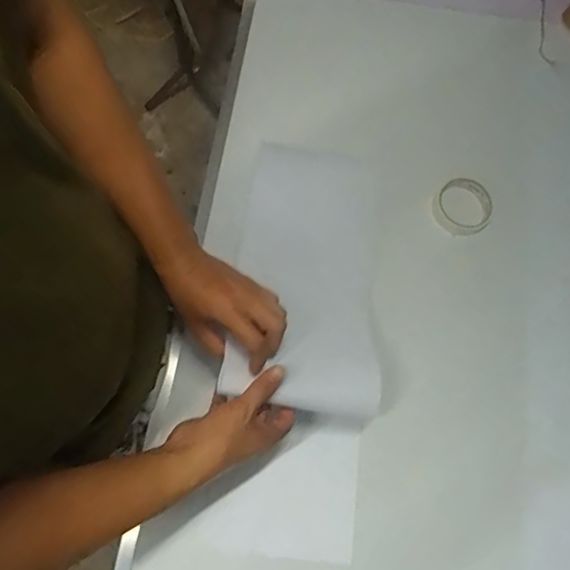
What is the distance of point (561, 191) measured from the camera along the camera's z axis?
1002mm

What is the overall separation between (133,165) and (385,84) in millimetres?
606

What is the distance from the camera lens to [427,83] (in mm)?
882

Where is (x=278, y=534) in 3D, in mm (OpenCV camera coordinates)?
(-9, 336, 657)

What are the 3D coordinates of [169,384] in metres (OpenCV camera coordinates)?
(-0.153, 0.131, 0.645)

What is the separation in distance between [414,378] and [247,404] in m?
0.434

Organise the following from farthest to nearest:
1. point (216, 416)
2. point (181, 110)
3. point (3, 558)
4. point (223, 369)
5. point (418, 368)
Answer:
point (181, 110), point (418, 368), point (223, 369), point (216, 416), point (3, 558)

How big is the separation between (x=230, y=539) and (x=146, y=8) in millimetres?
1699

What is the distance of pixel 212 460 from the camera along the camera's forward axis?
44.0cm

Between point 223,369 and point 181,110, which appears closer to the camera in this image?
point 223,369

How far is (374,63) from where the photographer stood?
0.890 m

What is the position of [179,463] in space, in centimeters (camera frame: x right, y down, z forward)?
(-9.3, 15.8, 43.0)

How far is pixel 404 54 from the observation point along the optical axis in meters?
0.870

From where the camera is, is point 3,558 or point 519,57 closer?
point 3,558

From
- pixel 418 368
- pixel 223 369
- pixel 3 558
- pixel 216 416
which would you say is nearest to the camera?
pixel 3 558

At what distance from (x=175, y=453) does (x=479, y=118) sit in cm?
79.6

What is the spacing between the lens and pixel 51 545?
1.156 feet

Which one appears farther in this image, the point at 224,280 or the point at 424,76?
the point at 424,76

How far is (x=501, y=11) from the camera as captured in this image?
879 mm

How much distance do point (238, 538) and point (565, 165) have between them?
0.892m

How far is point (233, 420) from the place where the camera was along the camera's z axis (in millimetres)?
463

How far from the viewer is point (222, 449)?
0.447m

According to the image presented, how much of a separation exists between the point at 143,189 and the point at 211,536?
474 mm
